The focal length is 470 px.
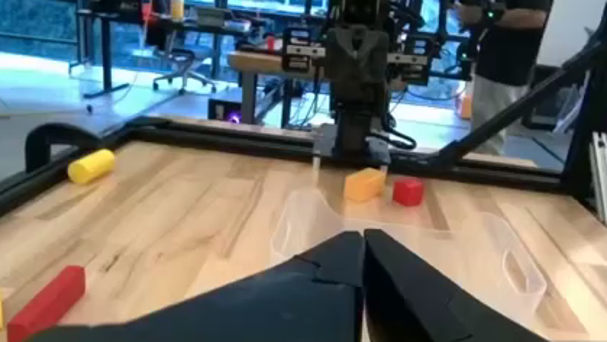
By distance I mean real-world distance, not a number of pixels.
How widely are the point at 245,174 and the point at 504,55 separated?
189.8cm

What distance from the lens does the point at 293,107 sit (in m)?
3.496

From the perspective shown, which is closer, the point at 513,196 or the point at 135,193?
the point at 135,193

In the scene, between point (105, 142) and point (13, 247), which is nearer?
point (13, 247)

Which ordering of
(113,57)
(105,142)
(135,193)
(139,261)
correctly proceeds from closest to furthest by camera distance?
(139,261)
(135,193)
(105,142)
(113,57)

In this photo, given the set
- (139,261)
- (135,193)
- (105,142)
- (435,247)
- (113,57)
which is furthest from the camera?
(113,57)

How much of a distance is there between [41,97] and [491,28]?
365.6 cm

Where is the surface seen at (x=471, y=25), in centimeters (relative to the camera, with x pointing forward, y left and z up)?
(208.5, -75.7, 65.5)

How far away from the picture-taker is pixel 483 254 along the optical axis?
20.46 inches

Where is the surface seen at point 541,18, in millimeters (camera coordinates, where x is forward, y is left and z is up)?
(2149, -1110, 714)

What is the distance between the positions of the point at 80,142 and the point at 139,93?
4.153 metres

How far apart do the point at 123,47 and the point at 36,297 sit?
15.362 feet

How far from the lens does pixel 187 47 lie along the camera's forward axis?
4528 millimetres

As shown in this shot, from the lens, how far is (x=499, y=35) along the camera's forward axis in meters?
2.157

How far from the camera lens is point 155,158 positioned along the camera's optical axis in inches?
27.76

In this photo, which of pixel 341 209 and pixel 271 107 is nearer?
pixel 341 209

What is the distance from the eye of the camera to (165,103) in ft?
14.079

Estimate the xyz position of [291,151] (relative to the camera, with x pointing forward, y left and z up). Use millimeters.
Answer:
(763, 18, 32)

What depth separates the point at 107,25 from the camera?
172.38 inches

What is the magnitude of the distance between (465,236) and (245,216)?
10.41 inches

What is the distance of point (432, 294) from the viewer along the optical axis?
0.234 feet

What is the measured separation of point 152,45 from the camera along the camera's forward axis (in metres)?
4.444

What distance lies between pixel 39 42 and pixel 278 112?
2.862 meters
